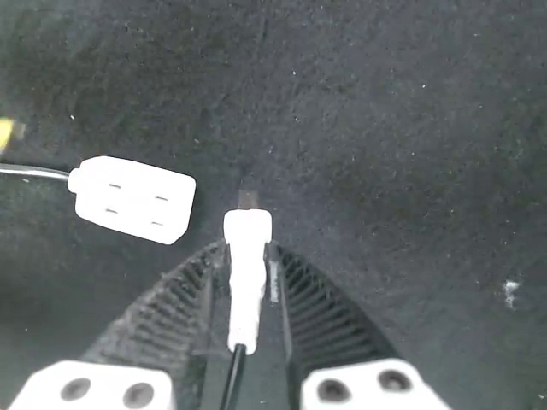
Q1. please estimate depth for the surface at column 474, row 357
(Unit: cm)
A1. It's 20.7 cm away.

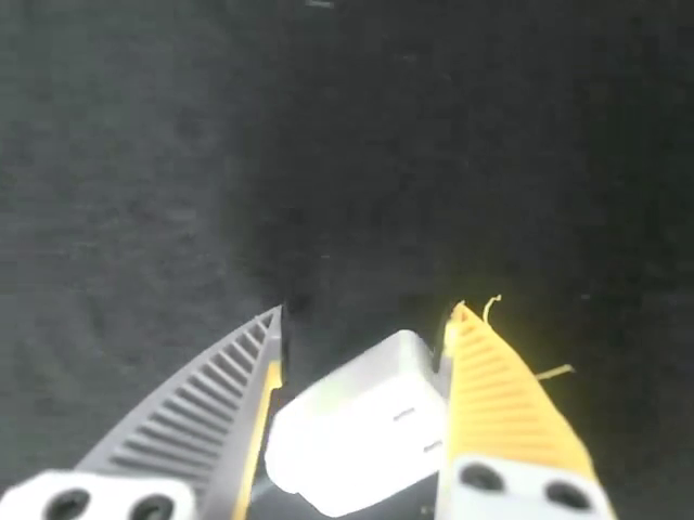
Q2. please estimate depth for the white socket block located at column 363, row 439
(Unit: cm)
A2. It's 11.8 cm away.

